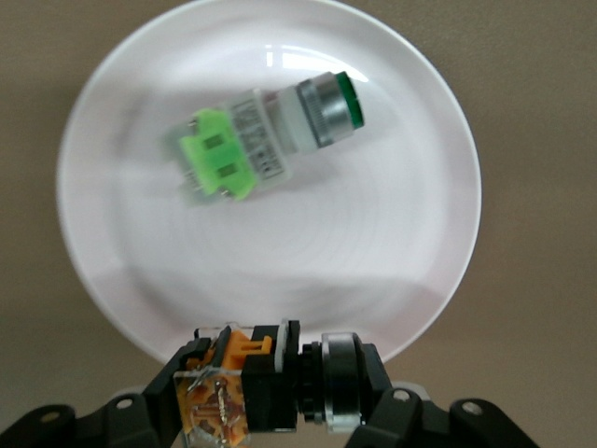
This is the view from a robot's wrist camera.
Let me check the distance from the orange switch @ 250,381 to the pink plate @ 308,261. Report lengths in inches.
3.0

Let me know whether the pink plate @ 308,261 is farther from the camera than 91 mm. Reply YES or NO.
YES

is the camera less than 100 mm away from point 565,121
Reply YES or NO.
NO

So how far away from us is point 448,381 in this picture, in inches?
8.5

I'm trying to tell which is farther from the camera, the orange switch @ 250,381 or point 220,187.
point 220,187

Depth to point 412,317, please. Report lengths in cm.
18.3

